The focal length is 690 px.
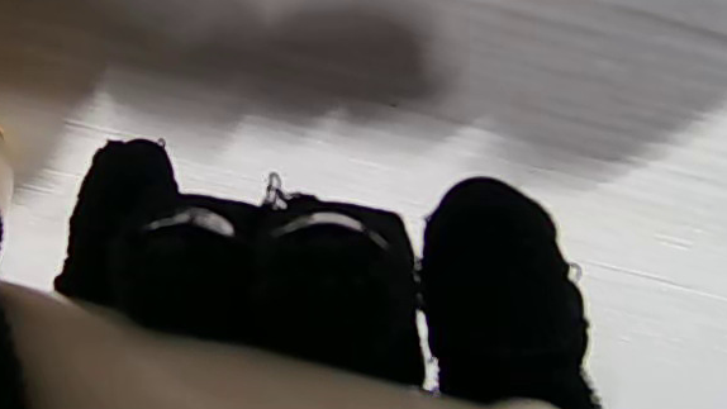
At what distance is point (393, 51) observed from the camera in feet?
0.327

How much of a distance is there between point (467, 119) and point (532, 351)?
0.043m

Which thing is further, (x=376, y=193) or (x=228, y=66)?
(x=376, y=193)

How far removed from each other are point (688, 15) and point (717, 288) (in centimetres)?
12.7

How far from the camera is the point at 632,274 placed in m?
0.193

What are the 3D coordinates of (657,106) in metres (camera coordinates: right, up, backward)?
(0.041, 0.014, -0.106)

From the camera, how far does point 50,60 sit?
0.116 m

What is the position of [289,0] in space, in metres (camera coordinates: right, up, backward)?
(-0.010, 0.027, -0.090)

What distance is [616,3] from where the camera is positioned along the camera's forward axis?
0.083m

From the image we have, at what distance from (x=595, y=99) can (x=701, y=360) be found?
0.711 ft

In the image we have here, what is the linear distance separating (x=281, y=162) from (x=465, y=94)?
54 mm

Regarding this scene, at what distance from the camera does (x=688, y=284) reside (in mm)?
192

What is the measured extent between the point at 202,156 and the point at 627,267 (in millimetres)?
110

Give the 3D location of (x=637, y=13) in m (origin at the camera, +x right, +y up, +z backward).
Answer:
(0.031, 0.022, -0.084)

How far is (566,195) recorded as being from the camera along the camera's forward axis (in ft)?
0.474

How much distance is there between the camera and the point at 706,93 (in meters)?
0.100

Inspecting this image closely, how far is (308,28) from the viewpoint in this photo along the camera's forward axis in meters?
0.096

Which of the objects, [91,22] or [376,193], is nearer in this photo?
[91,22]

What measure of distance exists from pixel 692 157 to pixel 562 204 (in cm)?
3.3

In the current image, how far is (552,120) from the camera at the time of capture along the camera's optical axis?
11.5cm
